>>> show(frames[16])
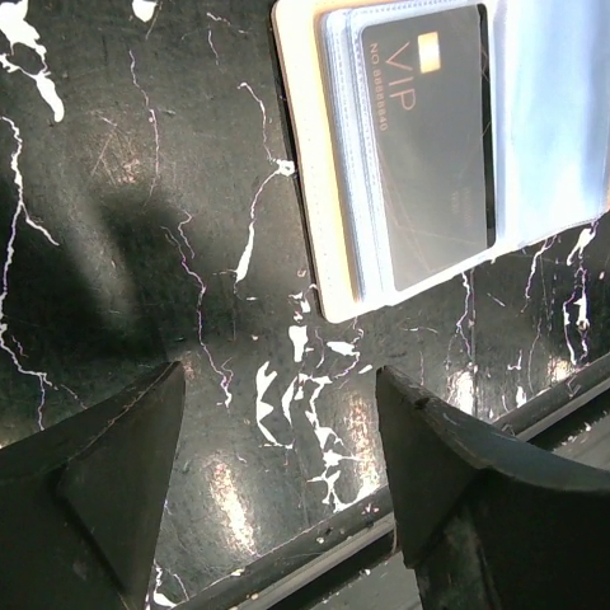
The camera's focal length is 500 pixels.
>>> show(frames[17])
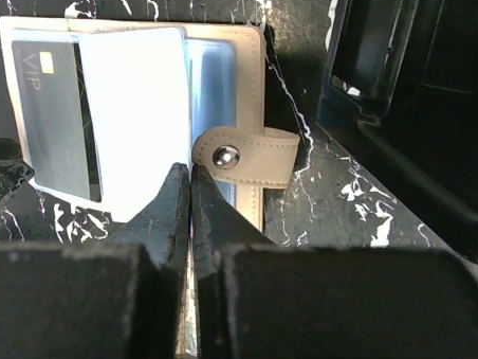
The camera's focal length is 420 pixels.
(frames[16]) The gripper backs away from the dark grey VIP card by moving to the left.
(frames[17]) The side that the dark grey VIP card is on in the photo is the left.
